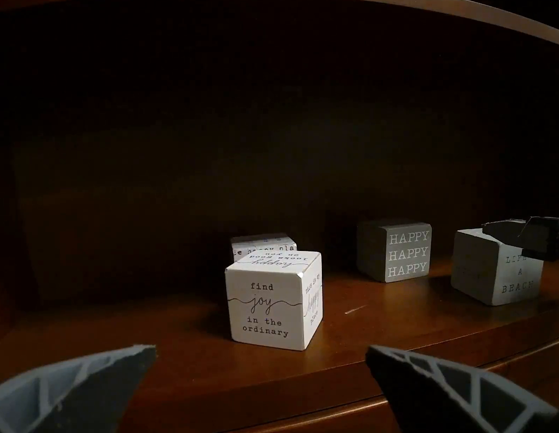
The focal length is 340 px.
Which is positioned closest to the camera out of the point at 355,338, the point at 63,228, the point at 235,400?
the point at 235,400

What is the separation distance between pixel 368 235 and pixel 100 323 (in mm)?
377

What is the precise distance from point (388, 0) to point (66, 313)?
0.494 m

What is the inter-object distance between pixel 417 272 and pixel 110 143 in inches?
18.67

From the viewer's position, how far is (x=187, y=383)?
0.256 metres

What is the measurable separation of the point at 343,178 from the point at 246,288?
0.327 metres

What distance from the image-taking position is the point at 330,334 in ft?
1.092

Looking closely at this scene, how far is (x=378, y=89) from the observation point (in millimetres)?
577

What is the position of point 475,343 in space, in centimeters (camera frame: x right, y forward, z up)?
(19.1, 31.2, -11.9)

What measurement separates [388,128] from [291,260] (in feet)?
1.196

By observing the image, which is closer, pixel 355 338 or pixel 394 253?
pixel 355 338

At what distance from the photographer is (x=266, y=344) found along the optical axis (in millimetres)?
314

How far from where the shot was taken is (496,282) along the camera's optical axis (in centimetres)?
36.6

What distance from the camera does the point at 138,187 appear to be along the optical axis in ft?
1.608

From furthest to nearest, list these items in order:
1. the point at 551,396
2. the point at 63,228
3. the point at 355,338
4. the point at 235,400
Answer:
the point at 63,228 > the point at 551,396 > the point at 355,338 > the point at 235,400

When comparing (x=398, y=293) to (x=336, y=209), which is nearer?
(x=398, y=293)

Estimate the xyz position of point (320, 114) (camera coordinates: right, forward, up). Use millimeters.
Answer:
(66, 555, 163)

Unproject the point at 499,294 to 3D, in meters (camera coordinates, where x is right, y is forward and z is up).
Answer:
(0.251, 0.370, -0.085)

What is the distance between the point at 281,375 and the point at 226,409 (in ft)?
0.171

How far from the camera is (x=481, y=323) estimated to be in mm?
331

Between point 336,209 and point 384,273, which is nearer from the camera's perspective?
point 384,273

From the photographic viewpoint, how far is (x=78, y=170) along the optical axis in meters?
0.464

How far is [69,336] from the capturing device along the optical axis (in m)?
0.343
